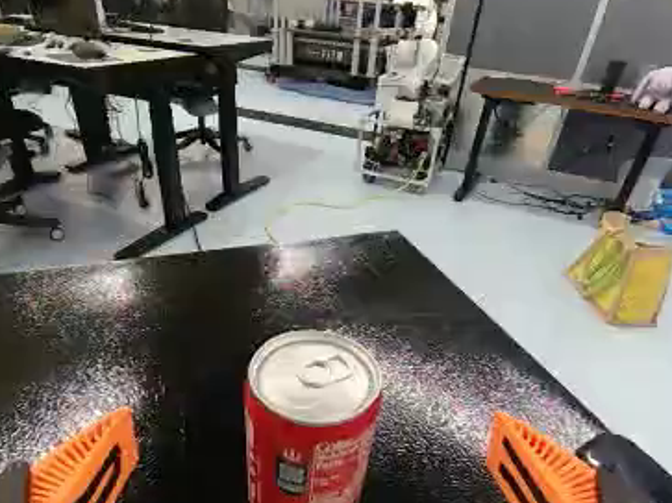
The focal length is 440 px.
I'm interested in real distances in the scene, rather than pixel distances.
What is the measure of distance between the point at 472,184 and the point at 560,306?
1453 millimetres

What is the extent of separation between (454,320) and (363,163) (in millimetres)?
2728

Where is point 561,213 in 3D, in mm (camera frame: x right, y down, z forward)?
(1424, -220, 2954)

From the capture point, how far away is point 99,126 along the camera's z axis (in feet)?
10.170

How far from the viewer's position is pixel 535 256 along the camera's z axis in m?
2.383

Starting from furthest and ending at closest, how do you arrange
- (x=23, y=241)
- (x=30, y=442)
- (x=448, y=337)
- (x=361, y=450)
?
(x=23, y=241), (x=448, y=337), (x=30, y=442), (x=361, y=450)

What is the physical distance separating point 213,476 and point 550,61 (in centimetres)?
341.1

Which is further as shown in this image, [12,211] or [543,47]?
[543,47]

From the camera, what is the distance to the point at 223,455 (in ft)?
0.823

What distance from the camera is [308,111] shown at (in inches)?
187.41

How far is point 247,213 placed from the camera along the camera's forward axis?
251.7cm

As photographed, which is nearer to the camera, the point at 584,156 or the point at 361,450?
the point at 361,450

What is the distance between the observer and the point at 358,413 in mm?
160

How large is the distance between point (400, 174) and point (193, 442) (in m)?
2.813

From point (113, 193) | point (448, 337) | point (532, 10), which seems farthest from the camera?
point (532, 10)

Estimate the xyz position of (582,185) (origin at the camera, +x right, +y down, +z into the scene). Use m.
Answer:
(1.622, -0.412, 3.121)

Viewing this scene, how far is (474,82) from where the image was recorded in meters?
2.995

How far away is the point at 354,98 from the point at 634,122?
316.4 centimetres

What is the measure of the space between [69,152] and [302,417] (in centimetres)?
353.7

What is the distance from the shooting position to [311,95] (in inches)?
216.67

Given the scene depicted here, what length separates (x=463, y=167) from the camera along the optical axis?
333.4 centimetres

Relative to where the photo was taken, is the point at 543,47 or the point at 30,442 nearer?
the point at 30,442

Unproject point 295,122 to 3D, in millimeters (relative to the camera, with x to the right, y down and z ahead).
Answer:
(-383, -1156, 4326)
